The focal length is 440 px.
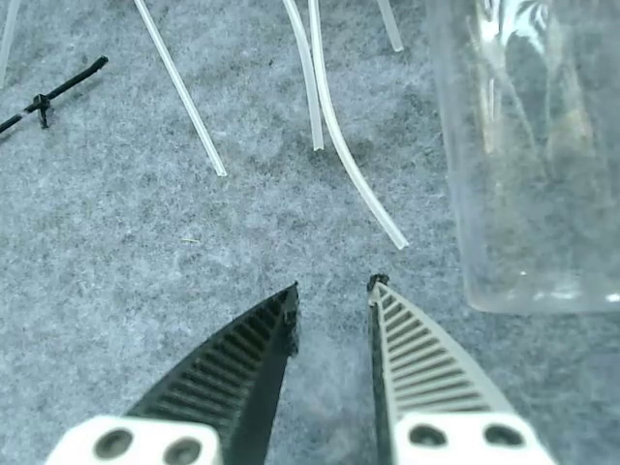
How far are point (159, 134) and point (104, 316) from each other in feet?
0.230

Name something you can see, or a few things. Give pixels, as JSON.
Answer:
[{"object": "black cable tie", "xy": [42, 101]}]

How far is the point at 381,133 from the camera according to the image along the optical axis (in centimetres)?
13.2

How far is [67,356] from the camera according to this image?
0.552ft

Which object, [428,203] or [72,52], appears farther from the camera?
[72,52]

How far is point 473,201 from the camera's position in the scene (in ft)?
0.408

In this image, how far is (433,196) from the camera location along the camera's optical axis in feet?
0.419

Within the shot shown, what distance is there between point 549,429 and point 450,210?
0.209 ft

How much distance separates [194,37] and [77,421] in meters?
0.148

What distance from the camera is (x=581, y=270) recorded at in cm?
11.5

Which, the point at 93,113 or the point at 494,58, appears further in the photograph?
the point at 93,113

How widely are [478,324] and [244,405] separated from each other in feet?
0.231

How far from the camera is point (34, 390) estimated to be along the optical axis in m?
0.173

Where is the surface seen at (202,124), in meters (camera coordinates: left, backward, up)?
(0.036, -0.149, 0.037)

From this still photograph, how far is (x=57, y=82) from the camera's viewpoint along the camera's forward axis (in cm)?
17.2

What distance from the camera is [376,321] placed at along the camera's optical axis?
11.1 cm

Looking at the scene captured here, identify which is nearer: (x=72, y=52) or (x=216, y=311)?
(x=216, y=311)

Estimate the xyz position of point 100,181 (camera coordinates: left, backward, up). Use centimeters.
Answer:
(7.8, -16.5, 1.9)
